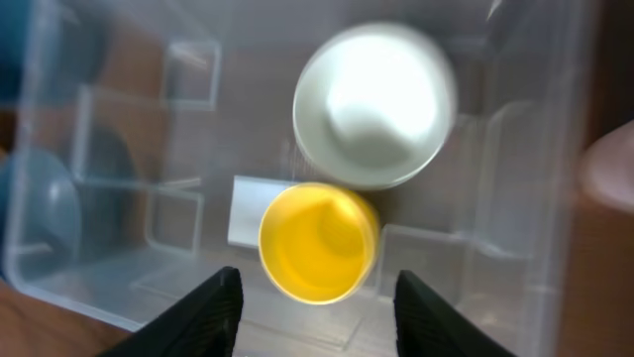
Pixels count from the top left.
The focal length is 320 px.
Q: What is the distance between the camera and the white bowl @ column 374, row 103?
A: Around 25.8 cm.
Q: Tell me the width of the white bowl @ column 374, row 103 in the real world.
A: Around 11.9 cm.
